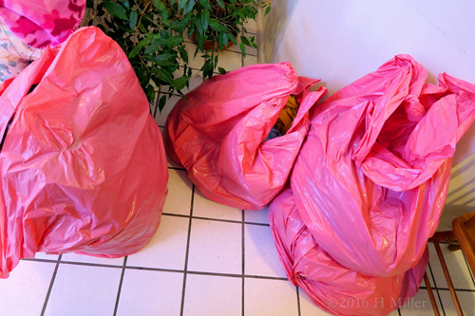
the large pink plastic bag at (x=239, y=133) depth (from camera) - 109.7 cm
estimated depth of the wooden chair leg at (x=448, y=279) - 112.8 cm
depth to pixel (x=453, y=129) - 88.5 cm
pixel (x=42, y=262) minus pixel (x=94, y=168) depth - 26.7 cm
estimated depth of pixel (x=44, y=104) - 83.5 cm
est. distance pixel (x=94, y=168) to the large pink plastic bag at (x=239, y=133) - 43.8 cm
